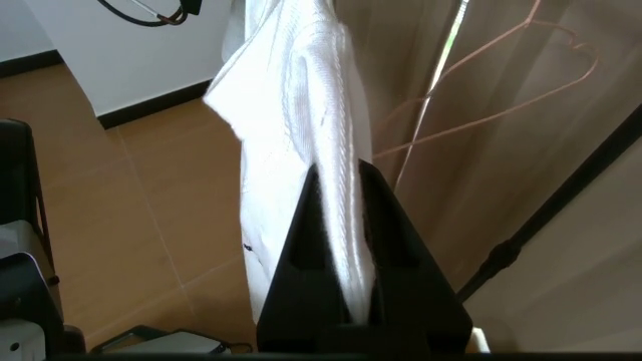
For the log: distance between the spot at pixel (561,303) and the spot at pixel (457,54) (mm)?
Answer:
696 mm.
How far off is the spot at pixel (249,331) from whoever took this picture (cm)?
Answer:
119.5 cm.
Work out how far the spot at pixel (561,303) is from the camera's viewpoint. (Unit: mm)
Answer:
834 mm.
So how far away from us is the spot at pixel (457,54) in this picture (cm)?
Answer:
75.5 cm.
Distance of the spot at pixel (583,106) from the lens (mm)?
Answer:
589 mm.
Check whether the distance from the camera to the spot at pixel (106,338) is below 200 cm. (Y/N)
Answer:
Y.
